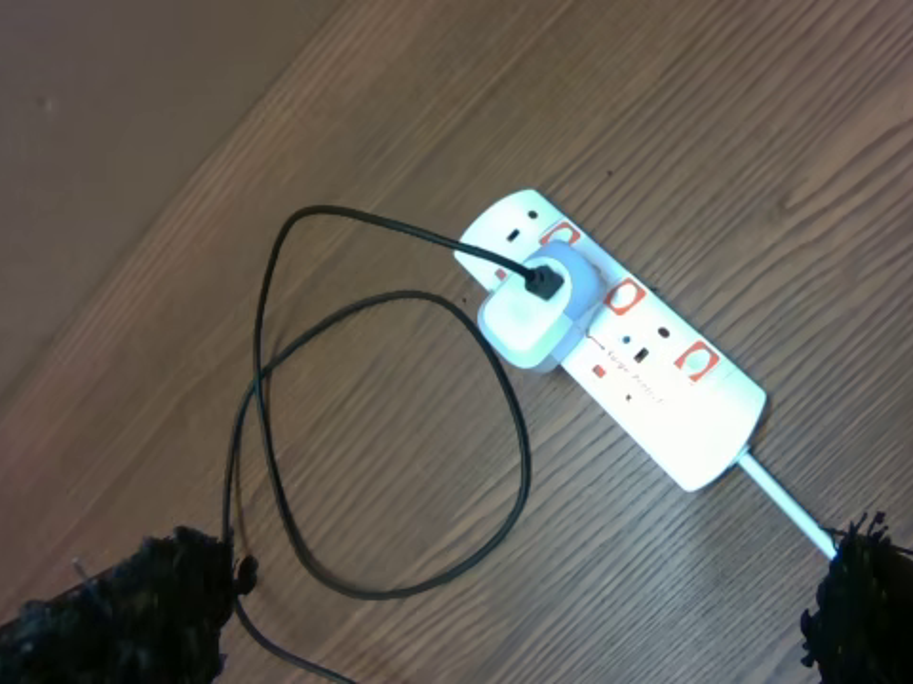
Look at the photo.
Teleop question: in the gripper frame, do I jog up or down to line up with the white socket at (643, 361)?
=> down
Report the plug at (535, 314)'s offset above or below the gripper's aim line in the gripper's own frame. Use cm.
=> down 5.2 cm
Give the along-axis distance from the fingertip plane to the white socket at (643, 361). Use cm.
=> 22.7 cm
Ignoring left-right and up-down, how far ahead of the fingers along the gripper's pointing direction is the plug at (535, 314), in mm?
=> 230 mm
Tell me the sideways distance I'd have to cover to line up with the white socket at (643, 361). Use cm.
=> right 5.8 cm
